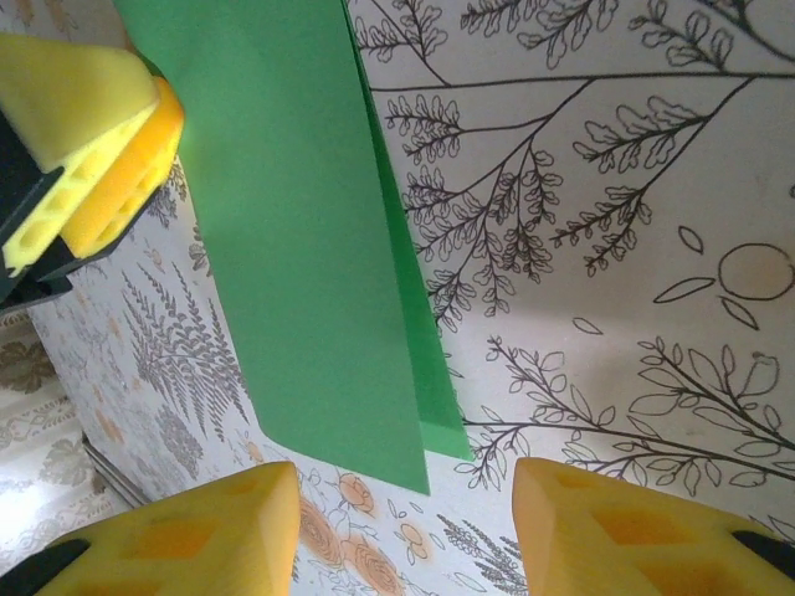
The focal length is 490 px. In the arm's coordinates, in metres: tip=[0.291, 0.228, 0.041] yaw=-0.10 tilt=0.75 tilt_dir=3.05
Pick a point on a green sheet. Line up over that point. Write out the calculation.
Green sheet: at (277, 152)
Going straight down, the gripper lands at: (492, 407)
Error right in the picture ≈ -0.069 m
Error up in the picture ≈ 0.051 m
Picture right, in the arm's axes = (cos(yaw), sin(yaw)) = (cos(-0.10), sin(-0.10)) = (0.995, -0.100)
Picture up, in the arm's axes = (-sin(yaw), cos(yaw)) = (0.100, 0.995)
Move = error right · picture right + error up · picture up = -0.069 · (0.995, -0.100) + 0.051 · (0.100, 0.995) = (-0.064, 0.058) m
Goal = tip + move = (0.291, 0.228) + (-0.064, 0.058) = (0.227, 0.286) m
Length of the move = √((-0.064)² + 0.058²) = 0.086 m
Lined up before moving (within 0.02 m)? 0.086 ≥ 0.02, so no
